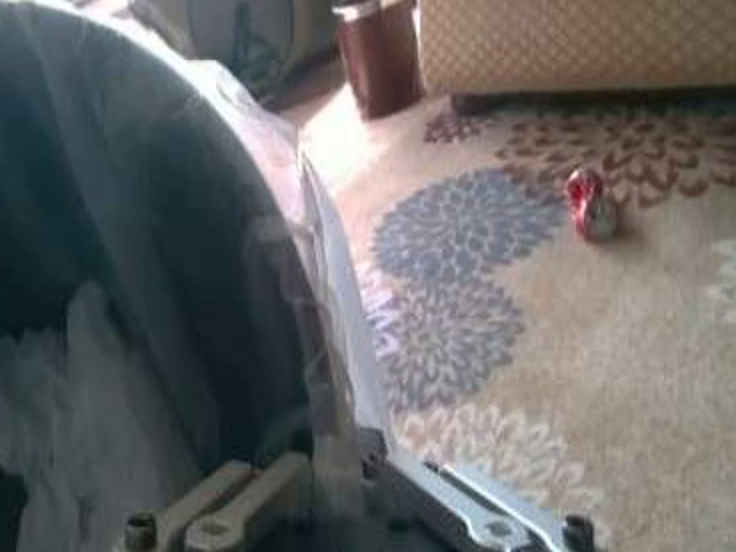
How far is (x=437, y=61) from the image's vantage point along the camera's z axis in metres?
1.568

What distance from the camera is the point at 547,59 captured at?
1.381 m

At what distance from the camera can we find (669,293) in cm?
90.8

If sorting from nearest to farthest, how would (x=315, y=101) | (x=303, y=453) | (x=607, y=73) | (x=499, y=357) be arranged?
(x=303, y=453)
(x=499, y=357)
(x=607, y=73)
(x=315, y=101)

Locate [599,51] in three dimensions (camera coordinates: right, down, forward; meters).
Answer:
(0.447, -0.332, 1.303)

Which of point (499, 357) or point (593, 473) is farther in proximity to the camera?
point (499, 357)

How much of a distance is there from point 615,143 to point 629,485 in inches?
27.74

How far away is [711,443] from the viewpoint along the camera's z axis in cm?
70.9

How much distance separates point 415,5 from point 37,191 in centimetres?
163.7

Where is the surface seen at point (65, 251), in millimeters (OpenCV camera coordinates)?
(-105, -6, 214)

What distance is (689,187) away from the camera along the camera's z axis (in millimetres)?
1082

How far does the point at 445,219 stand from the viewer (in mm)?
1248

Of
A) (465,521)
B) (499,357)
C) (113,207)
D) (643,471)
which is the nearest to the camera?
(465,521)

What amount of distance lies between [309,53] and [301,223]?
234.7 cm

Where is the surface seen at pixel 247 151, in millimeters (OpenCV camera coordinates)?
(-35, -27, 182)

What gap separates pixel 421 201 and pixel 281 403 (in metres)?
1.164

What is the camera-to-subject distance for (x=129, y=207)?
0.201m

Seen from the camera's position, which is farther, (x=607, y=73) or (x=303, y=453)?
(x=607, y=73)

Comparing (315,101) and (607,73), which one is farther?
(315,101)

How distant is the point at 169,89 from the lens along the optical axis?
18.6 centimetres

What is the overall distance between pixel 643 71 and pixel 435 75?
1.580 ft

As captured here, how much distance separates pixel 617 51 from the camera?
1.280 metres

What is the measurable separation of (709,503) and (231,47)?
189.9 cm
